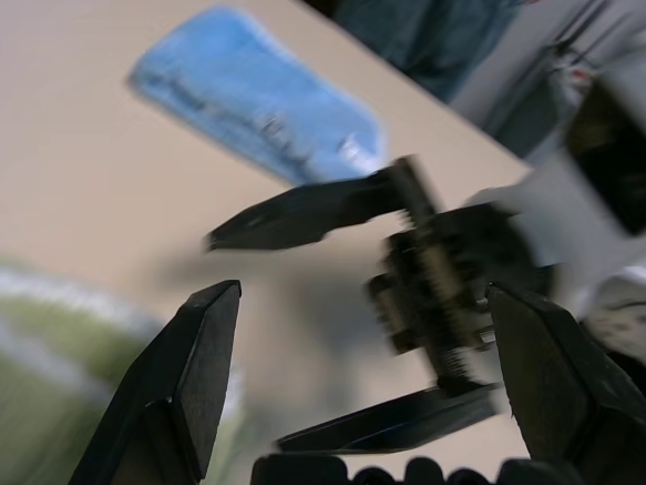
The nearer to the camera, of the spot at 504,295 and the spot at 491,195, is the spot at 504,295.
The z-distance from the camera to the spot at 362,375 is 23 centimeters.
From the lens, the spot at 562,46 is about 164 centimeters away.
